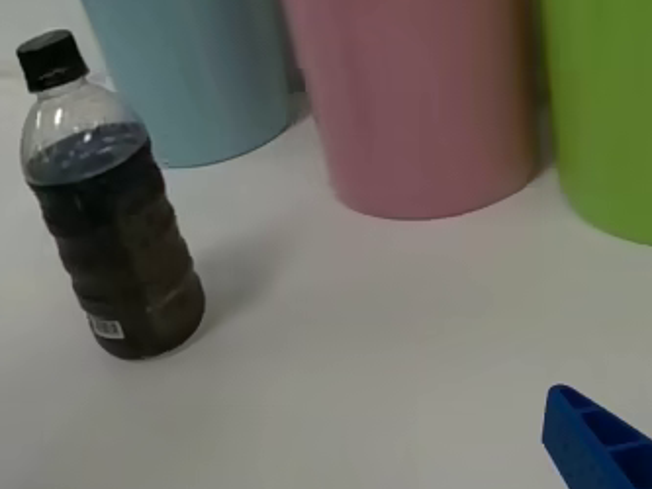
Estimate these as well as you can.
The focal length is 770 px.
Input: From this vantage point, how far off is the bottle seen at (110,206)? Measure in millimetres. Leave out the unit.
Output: 392
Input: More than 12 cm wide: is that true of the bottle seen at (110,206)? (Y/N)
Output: N
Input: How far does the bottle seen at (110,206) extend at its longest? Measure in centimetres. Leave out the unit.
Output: 18.3
